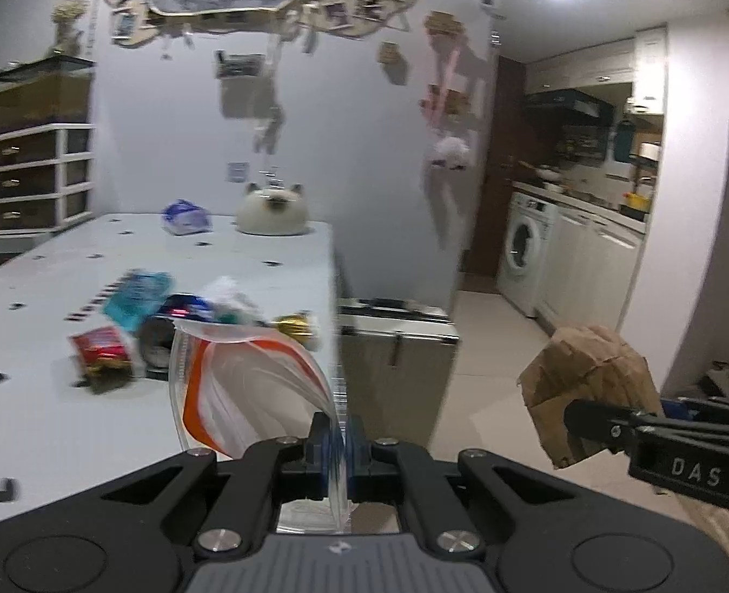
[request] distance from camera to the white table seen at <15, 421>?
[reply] about 24.7 cm
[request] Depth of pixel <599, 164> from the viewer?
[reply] about 257.7 cm
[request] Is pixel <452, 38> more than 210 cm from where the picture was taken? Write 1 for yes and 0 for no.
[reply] 0
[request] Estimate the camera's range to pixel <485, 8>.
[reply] about 92.0 cm
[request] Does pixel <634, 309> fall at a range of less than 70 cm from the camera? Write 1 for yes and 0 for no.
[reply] 0
